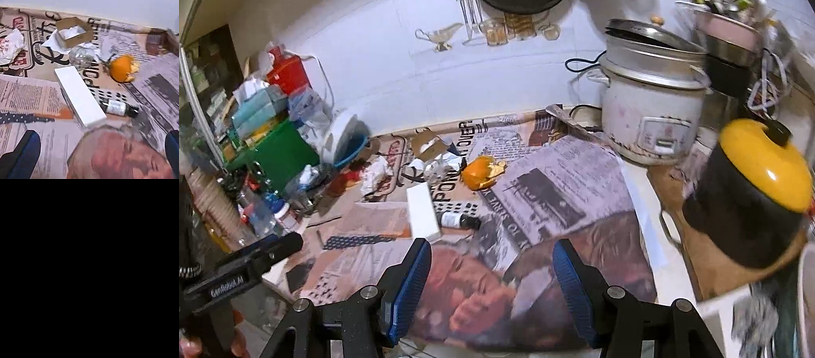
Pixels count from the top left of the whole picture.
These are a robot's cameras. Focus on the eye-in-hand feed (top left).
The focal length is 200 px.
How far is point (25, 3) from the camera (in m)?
0.572
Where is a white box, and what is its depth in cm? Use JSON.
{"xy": [80, 98], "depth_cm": 38.6}
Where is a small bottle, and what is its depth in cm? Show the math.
Location: (118, 106)
Opposite edges: (98, 103), (138, 113)
Size in pixels = √((138 - 98)² + (113 - 103)²) = 41 px
Actual size ≈ 8.4 cm
Distance from the camera = focal length × actual size / size in pixels = 200 × 8.4 / 41 = 41.0 cm
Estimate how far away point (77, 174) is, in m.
0.290
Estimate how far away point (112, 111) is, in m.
0.384
